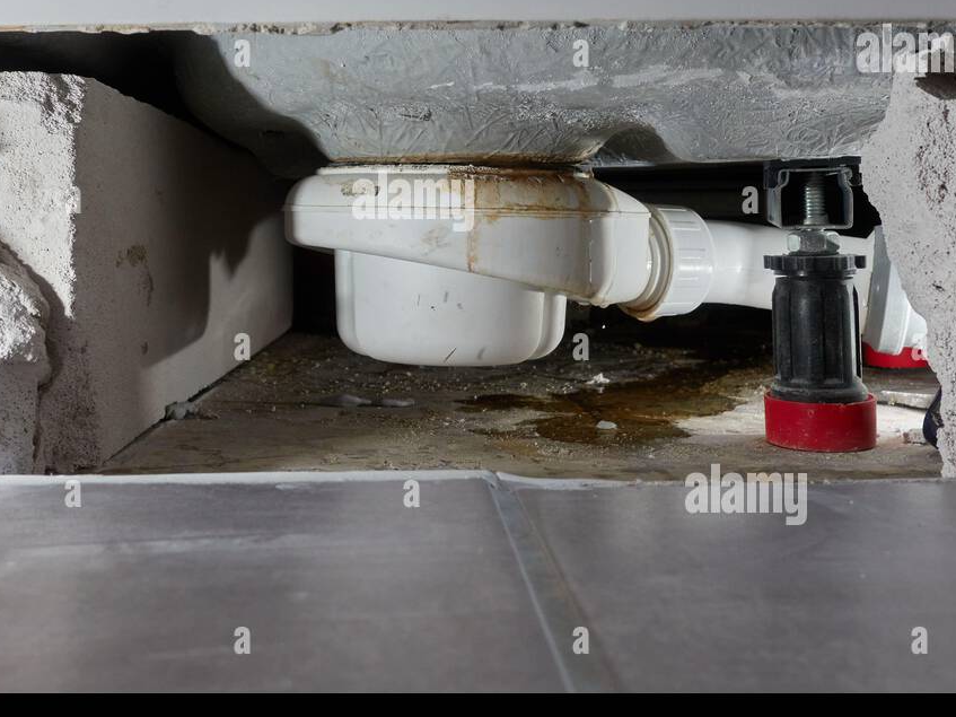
How far does the red rubber foot seen at (822, 426) extend at its longest? Tell me briefly.
Answer: Roughly 1.9 inches.
Distance of the white drain pipe seen at (510, 258) from the lens? Answer in a sentence.
Answer: It's about 17.0 inches away.
Now find how far the red rubber foot seen at (822, 426) is from the white drain pipe seen at (510, 258). Tell me briefly.
Answer: ~6.2 inches
